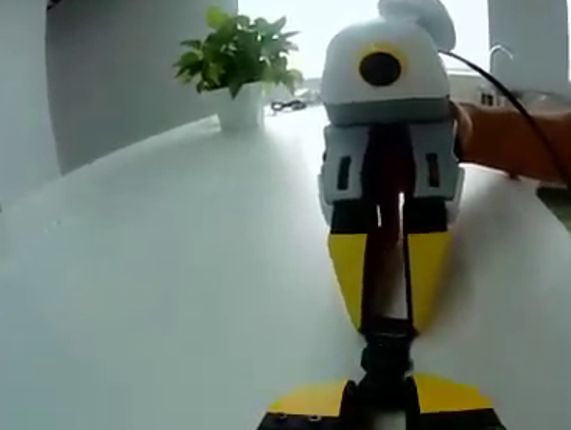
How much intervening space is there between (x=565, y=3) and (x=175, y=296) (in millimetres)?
2578

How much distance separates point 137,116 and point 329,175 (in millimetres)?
2728

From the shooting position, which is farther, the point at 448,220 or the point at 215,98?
the point at 215,98

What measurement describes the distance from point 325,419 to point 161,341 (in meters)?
0.125

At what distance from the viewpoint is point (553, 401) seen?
0.274 feet

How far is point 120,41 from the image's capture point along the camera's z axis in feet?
7.335

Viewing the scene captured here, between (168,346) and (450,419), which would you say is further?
(168,346)

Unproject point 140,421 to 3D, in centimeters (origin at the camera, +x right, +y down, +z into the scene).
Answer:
(-7.4, 9.0, 12.1)

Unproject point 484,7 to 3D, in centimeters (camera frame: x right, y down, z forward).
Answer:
(117.9, -139.3, 154.1)

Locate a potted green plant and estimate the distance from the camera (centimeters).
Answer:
(238,61), 79.6 centimeters

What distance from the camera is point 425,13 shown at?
169 millimetres

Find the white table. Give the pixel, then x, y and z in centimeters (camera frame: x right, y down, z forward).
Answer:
(123,317), at (-11.3, 6.5, 19.7)

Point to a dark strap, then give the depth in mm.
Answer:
(389,217), 215 mm

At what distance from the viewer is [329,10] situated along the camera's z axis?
6.388 feet

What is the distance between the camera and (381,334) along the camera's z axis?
0.141m

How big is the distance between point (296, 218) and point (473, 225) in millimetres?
151

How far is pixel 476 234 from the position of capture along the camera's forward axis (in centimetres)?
21.4

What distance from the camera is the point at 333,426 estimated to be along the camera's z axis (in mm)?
74

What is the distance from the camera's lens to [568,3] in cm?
123.7

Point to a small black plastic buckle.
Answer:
(386,359)

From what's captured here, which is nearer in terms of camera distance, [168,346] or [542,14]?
[168,346]
